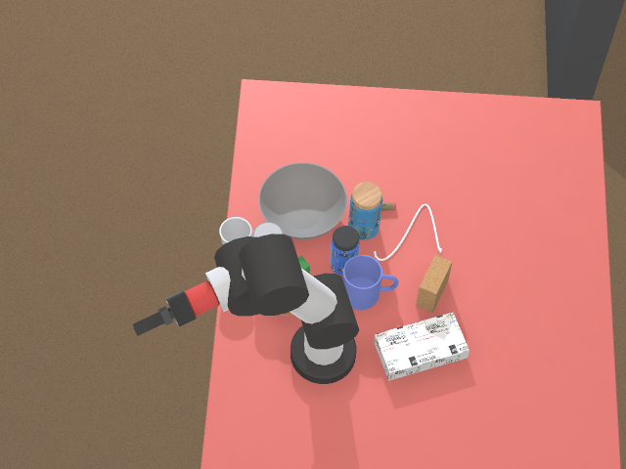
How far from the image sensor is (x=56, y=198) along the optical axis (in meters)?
3.99

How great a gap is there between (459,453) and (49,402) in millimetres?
1297

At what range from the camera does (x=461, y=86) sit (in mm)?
4224

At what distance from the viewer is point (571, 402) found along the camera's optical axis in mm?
2893

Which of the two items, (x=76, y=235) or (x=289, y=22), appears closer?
(x=76, y=235)

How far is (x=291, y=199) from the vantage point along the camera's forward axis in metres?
3.12

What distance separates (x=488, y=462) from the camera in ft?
9.26

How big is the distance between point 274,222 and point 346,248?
0.22 m

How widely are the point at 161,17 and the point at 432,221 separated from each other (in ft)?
5.15

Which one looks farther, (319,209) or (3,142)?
(3,142)

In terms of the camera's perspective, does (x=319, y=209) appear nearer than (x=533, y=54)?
Yes

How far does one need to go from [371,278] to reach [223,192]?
1088mm

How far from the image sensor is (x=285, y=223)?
308.8cm

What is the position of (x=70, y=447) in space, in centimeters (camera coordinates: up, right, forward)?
(-54.6, -62.1, 361.5)

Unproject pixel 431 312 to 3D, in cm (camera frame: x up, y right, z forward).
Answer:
(-16.5, 25.2, 298.7)

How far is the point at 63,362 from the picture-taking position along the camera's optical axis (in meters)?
3.73

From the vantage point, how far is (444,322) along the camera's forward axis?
2937 mm

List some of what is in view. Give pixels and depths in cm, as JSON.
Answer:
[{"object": "box", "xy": [421, 346], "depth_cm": 290.8}, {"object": "bowl", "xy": [303, 199], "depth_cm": 312.1}]
